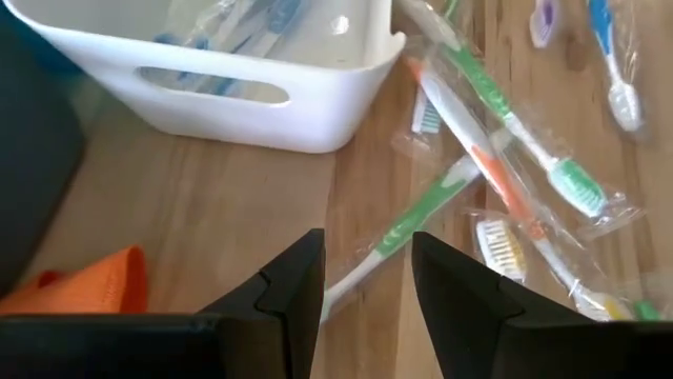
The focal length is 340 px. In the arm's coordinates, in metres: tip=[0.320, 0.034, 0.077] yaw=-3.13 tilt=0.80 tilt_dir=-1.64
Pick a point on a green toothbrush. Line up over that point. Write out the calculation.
Green toothbrush: at (573, 183)
Spot straight below the gripper: (349, 285)
Gap right in the picture: about 0.109 m
Gap up in the picture: about 0.046 m
Picture right, in the arm's axes = (cos(yaw), sin(yaw)) = (cos(-3.13), sin(-3.13)) = (-1.000, -0.012)
Picture up, in the arm's axes = (-sin(yaw), cos(yaw)) = (0.012, -1.000)
Move = gap right * picture right + gap up * picture up = 0.109 * (-1.000, -0.012) + 0.046 * (0.012, -1.000) = (-0.108, -0.047) m
Target = tip + move = (0.320, 0.034) + (-0.108, -0.047) = (0.212, -0.013) m
Length of the move = sqrt((-0.108)^2 + (-0.047)^2) = 0.118 m
Lined up already (within 0.02 m)? 0.118 >= 0.02, so no
